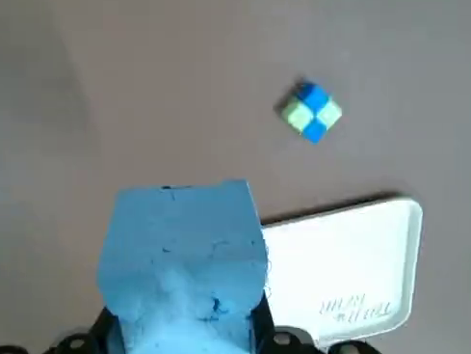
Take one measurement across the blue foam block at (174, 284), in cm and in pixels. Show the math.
True size ≈ 5.6 cm
Edge pixels: (101, 290), (265, 277)
Size in pixels = √((265 − 101)² + (290 − 277)²) = 165 px
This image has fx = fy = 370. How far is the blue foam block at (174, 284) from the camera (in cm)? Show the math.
Distance = focal length × true size / size in pixels = 370 × 5.6 / 165 = 12.6 cm
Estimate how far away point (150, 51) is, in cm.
31.2
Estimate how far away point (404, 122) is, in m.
0.376
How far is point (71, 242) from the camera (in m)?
0.389
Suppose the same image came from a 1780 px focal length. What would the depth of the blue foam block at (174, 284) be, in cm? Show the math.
Distance = focal length × true size / size in pixels = 1780 × 5.6 / 165 = 60.4 cm
